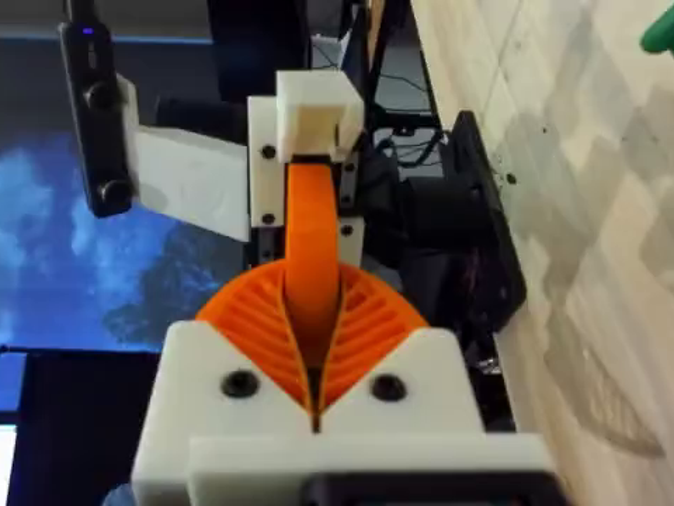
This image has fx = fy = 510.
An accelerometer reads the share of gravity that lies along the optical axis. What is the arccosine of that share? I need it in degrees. 83
